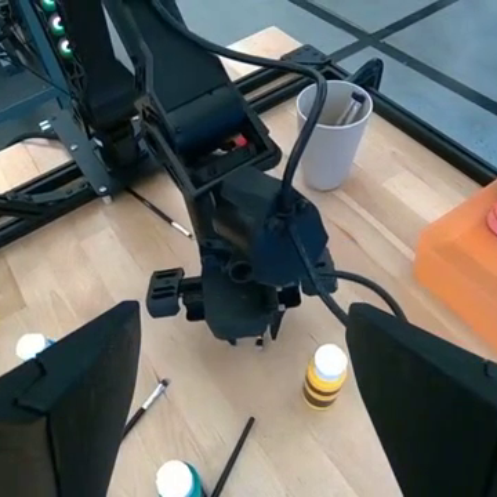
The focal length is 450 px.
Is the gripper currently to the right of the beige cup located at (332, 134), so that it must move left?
no
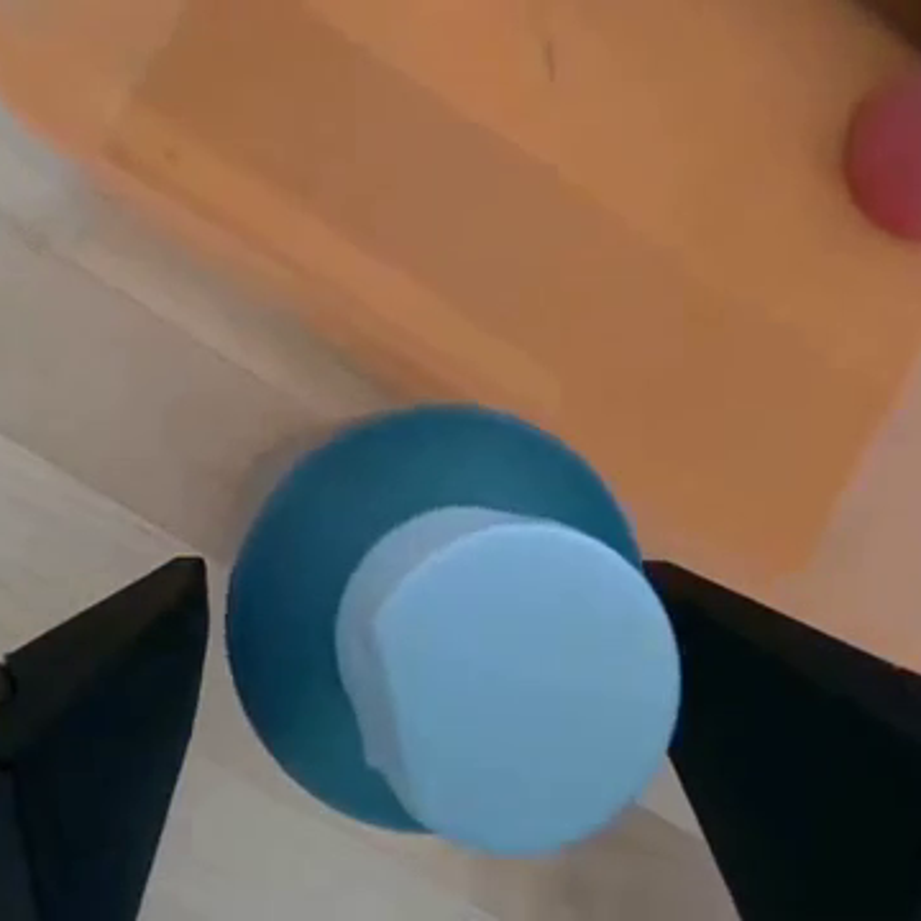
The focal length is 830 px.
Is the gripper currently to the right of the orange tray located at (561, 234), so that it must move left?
no
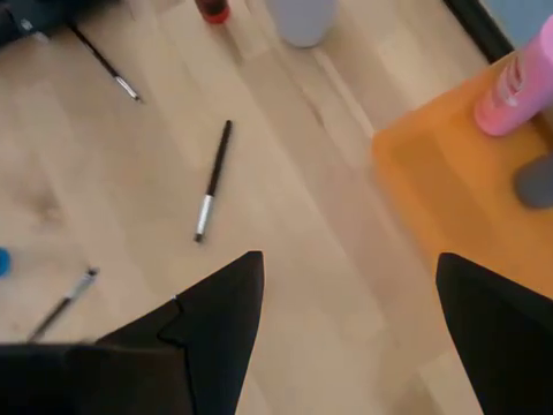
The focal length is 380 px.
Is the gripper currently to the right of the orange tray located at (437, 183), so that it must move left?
no
